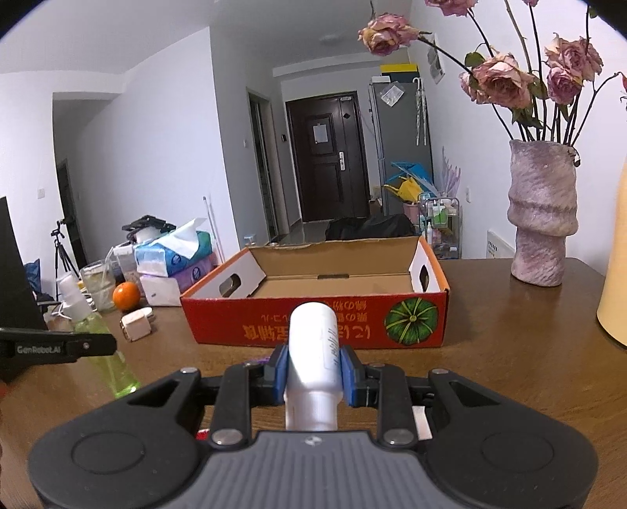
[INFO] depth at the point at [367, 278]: 52 cm
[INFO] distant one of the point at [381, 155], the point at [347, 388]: The point at [381, 155]
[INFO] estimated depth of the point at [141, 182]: 279 cm
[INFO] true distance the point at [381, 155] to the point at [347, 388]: 300 cm
